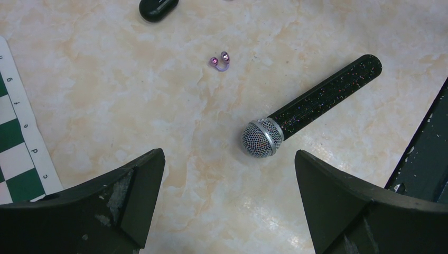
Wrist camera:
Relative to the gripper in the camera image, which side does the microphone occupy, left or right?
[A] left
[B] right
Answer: B
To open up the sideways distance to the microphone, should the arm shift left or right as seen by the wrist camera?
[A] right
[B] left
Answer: B
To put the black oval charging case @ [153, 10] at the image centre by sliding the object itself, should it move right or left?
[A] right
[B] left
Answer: A
